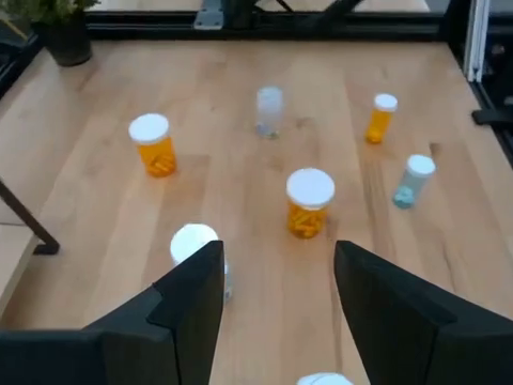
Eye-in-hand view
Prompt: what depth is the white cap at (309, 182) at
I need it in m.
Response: It's roughly 0.333m from the lens.

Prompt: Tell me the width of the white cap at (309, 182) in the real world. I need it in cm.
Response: It's about 4.4cm across.

